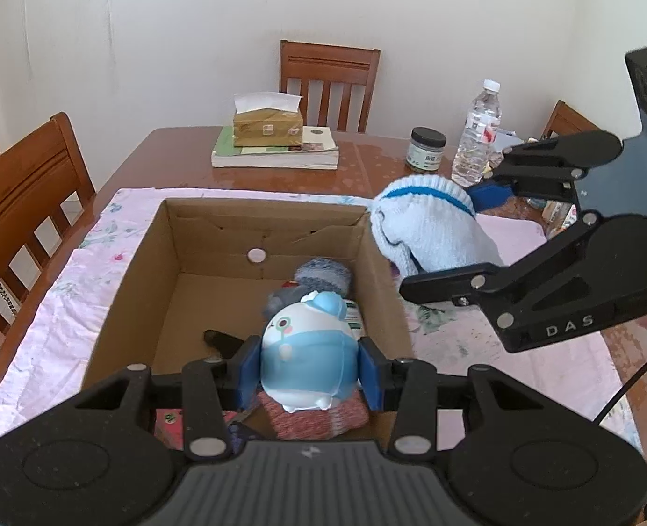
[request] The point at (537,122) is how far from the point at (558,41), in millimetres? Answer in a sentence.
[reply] The direct distance between the point at (558,41) and the point at (537,122) works out to 439 millimetres.
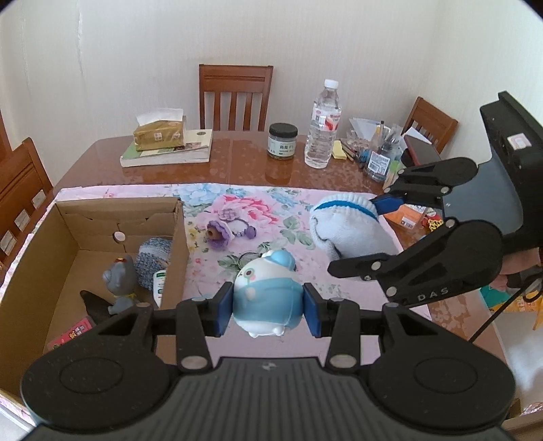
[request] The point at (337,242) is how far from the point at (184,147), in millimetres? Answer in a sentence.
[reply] The direct distance between the point at (184,147) and the point at (337,242) works out to 521 millimetres.
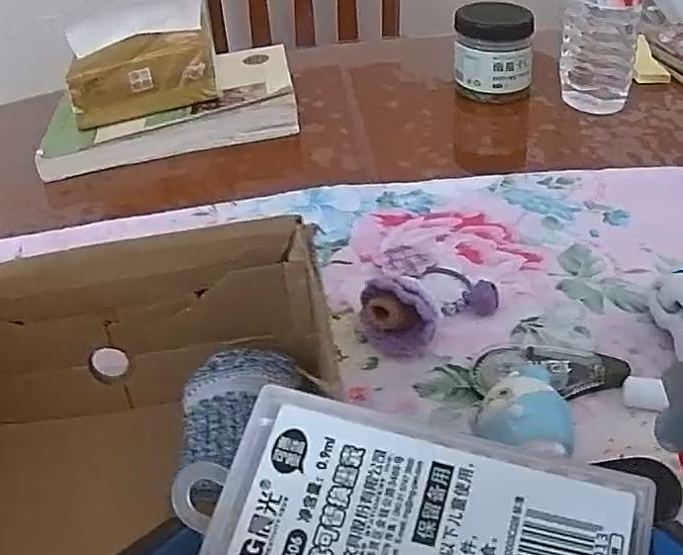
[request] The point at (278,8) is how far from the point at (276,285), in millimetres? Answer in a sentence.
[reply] The direct distance between the point at (276,285) and the point at (278,8) works out to 1121 millimetres.
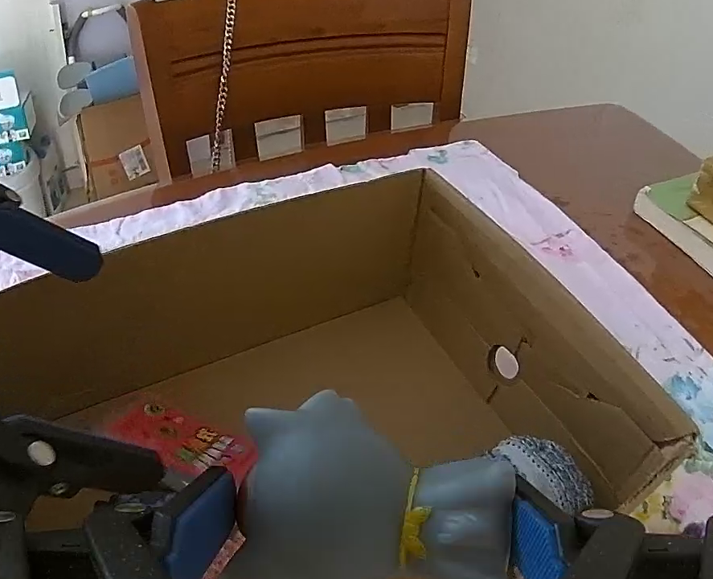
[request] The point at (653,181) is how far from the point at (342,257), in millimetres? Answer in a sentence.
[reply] The direct distance between the point at (342,257) and the point at (653,181) works out to 419 millimetres.
